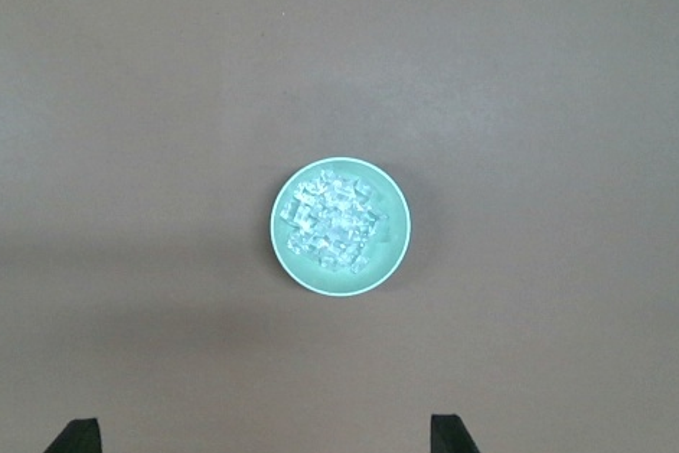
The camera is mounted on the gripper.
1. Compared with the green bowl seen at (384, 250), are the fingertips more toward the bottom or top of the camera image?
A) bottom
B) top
A)
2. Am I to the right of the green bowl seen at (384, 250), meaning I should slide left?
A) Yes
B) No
B)
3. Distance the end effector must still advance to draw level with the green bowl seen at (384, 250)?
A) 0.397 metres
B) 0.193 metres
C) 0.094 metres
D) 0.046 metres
A)
